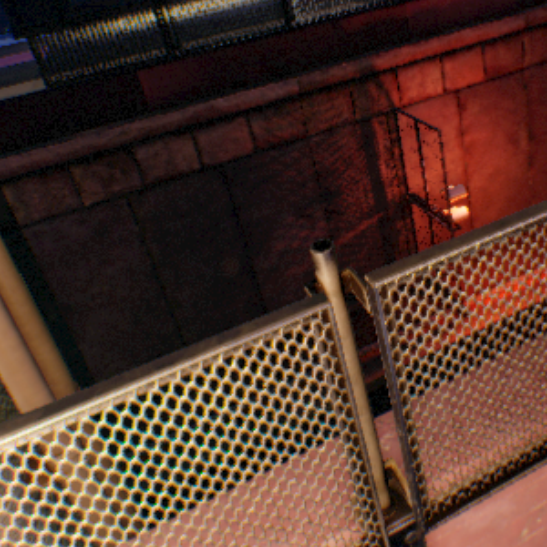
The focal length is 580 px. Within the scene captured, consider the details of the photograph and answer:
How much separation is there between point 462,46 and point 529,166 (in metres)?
4.34

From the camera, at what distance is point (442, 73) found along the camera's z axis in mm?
13039

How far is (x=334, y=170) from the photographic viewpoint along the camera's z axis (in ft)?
44.4

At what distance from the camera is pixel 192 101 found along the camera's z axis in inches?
477

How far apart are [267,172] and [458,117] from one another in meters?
5.07

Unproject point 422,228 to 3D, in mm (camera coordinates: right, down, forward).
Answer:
(3966, -1226, 15028)

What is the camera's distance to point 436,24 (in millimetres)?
12611

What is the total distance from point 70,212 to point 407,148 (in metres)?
7.60

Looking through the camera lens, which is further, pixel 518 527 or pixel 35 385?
pixel 35 385

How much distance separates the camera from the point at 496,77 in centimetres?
1350

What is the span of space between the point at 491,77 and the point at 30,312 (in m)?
12.5

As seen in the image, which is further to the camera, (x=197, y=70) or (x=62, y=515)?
(x=197, y=70)

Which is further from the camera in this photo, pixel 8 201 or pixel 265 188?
pixel 265 188

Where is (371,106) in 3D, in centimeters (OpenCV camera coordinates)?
(228, -391, 1296)

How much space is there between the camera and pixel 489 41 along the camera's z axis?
12937mm

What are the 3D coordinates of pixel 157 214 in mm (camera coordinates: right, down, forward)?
(-2364, -1368, 12933)

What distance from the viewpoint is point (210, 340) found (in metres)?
1.75

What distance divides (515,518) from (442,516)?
0.80 meters

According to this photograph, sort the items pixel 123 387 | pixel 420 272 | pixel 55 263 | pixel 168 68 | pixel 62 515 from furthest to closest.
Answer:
pixel 55 263
pixel 168 68
pixel 62 515
pixel 420 272
pixel 123 387

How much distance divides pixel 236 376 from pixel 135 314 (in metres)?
2.73

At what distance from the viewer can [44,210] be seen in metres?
12.3

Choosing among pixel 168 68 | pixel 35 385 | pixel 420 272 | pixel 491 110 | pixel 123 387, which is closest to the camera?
pixel 123 387

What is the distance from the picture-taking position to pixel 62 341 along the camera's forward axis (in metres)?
13.8
